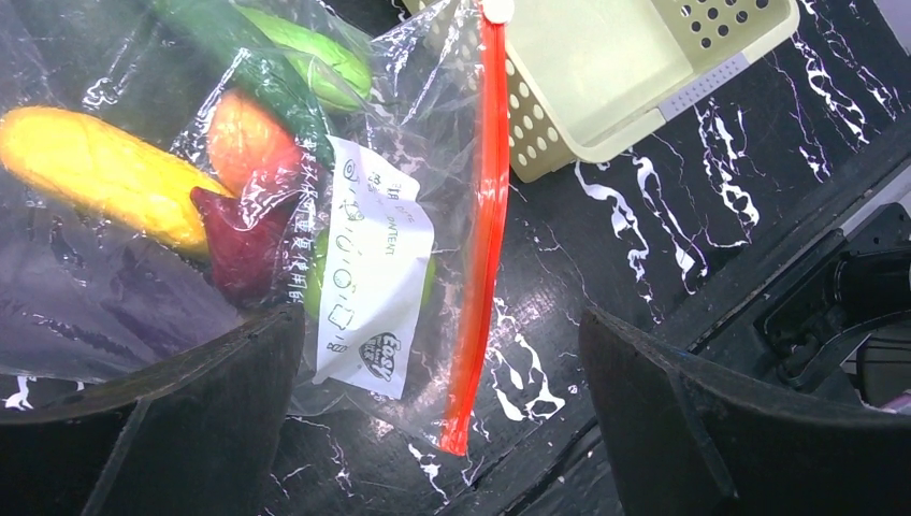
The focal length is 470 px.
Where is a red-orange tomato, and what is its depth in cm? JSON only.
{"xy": [251, 144], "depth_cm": 22.7}
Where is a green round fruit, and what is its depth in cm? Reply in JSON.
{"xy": [317, 271], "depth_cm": 20.9}
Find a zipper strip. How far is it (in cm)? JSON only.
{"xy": [491, 177], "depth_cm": 18.9}
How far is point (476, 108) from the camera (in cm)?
21.6
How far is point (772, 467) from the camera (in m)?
0.06
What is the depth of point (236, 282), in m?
0.21
